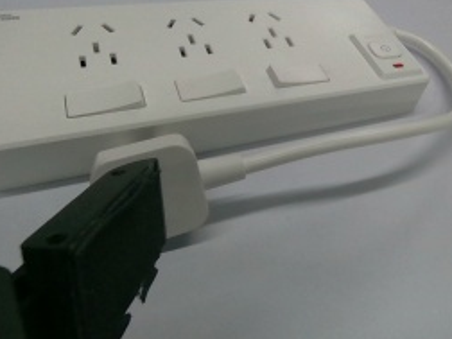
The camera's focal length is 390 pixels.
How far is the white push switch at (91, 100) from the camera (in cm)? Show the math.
Real size ~ 2.9 cm
Edge pixels: (65, 104), (141, 93)
Apparent size = sqrt((141 - 65)**2 + (104 - 93)**2) = 77 px
Distance = focal length * real size / apparent size = 390 * 2.9 / 77 = 14.7 cm
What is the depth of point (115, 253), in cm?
7.1
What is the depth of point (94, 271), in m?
0.07
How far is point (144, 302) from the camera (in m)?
0.14
